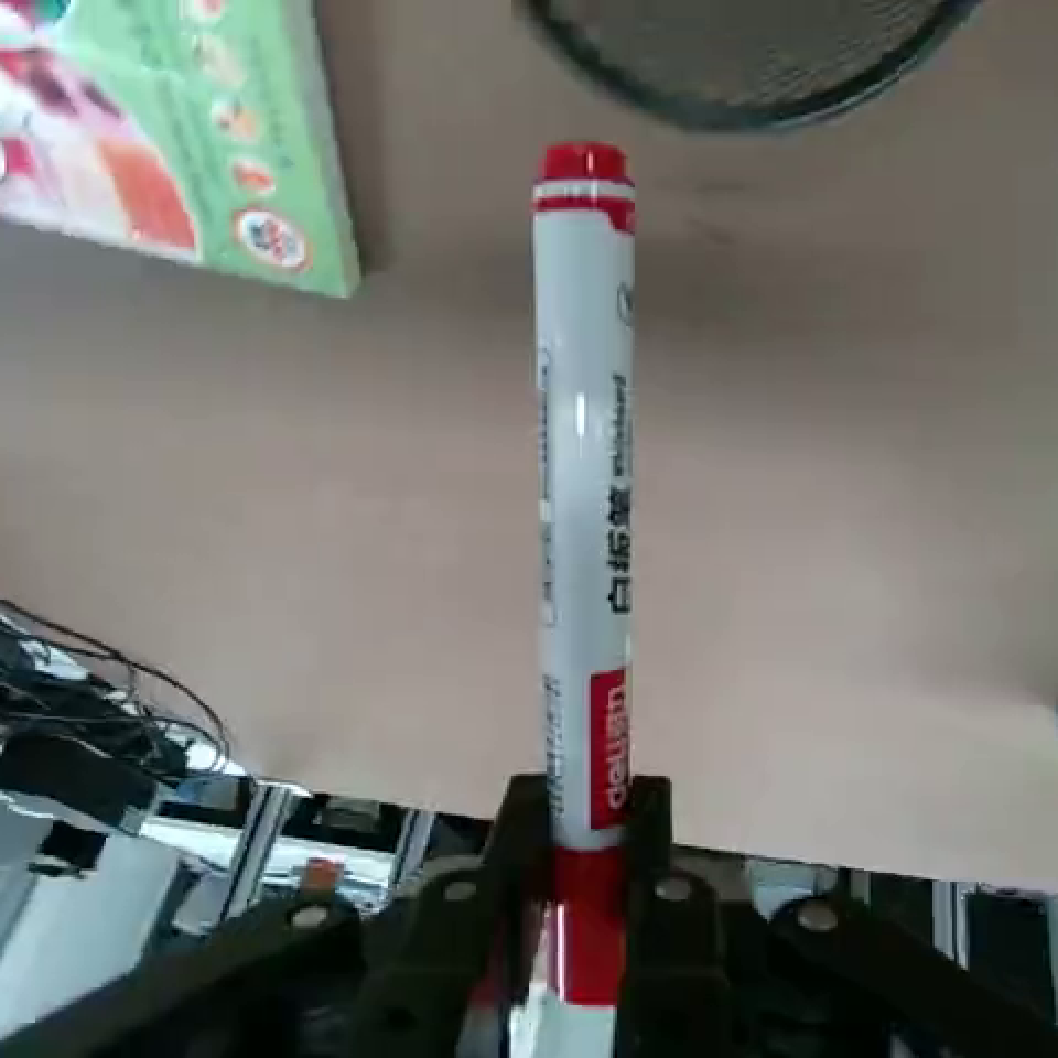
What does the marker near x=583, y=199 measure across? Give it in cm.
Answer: 1.4 cm
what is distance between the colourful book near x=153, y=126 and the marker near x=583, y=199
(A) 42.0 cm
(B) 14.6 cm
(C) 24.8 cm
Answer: C
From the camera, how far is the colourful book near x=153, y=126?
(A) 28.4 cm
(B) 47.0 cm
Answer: A
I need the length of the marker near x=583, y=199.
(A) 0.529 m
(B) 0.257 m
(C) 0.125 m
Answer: C
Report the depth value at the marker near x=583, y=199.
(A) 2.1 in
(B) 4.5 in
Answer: B
